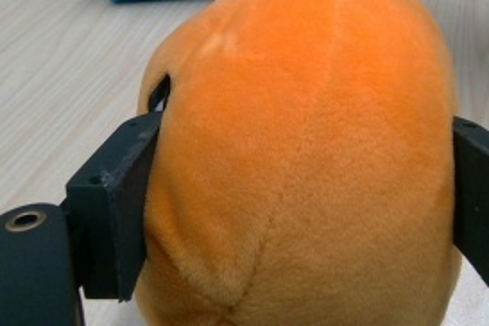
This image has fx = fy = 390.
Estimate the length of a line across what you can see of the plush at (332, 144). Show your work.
True size ≈ 5.9 cm
Endpoints: (158, 144), (452, 144)
Apparent size = 452 − 158 = 294 px
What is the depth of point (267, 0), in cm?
7.9
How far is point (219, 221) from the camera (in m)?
0.066
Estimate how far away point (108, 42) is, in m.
0.294
